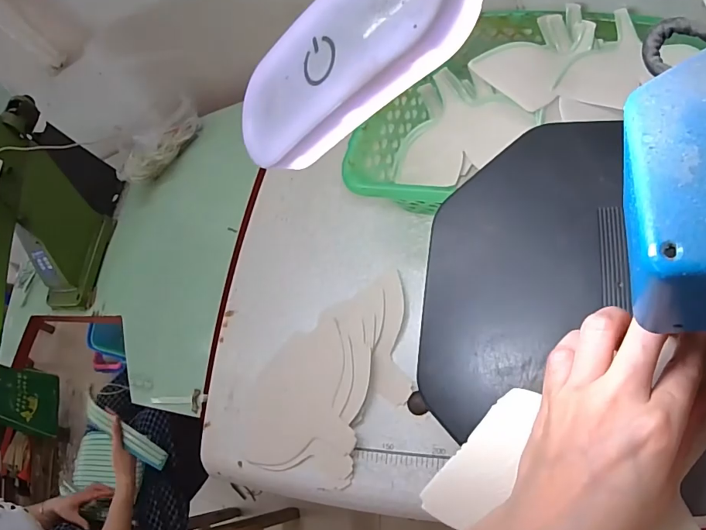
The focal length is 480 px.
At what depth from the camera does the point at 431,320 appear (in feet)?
0.829

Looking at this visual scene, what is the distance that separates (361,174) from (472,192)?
208 millimetres

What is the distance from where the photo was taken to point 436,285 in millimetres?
259

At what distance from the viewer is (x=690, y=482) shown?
0.521ft

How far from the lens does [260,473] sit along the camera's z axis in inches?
18.69

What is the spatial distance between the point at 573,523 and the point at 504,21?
1.694 ft

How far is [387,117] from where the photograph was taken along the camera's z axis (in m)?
0.502

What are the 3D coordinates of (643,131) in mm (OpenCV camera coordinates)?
(84, -43, 121)

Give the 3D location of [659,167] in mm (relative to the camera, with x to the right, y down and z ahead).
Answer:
(85, -30, 113)

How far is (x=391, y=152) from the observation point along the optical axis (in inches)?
20.02

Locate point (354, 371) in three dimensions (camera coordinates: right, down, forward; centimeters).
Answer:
(-0.1, 10.2, 45.9)

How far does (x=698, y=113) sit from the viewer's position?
0.114m

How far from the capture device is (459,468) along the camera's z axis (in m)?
0.210

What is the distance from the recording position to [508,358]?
224mm
